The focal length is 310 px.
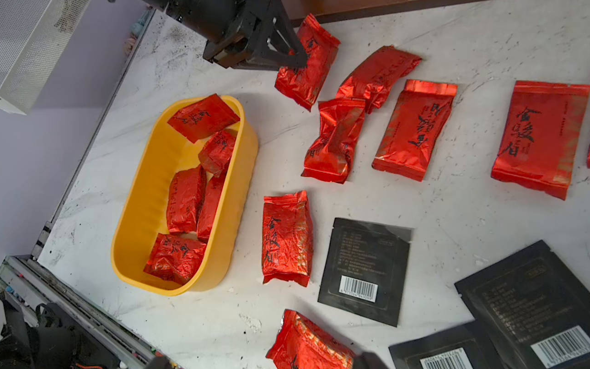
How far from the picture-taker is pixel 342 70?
1.412 feet

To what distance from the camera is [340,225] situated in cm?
34.9

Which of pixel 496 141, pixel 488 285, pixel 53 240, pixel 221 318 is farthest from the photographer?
pixel 53 240

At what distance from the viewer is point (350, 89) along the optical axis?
1.255 feet

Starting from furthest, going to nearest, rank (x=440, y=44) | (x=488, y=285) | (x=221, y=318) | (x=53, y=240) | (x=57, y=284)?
(x=53, y=240) > (x=57, y=284) > (x=440, y=44) > (x=221, y=318) > (x=488, y=285)

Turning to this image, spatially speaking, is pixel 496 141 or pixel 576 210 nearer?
pixel 576 210

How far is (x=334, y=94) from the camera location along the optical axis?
42.2 centimetres

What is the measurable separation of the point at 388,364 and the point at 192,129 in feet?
1.22

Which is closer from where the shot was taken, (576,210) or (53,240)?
(576,210)

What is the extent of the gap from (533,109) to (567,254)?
12.4 centimetres

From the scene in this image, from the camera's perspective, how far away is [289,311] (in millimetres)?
310

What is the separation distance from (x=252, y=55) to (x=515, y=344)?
32.5cm

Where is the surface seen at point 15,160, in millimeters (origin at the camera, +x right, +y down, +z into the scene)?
(-561, -45, 556)

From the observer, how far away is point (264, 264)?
34.4cm

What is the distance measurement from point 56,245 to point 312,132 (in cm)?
51.5

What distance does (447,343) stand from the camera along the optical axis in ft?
0.92

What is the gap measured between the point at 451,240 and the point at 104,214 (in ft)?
1.72

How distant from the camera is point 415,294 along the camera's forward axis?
304 millimetres

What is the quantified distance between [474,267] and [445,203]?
0.06 m

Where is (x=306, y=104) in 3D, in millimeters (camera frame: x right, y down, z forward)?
(12, -93, 395)

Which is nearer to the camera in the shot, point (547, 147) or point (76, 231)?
point (547, 147)

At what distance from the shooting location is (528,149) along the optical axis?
30.2cm

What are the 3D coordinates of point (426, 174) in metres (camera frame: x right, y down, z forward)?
(0.134, -0.009, 0.341)
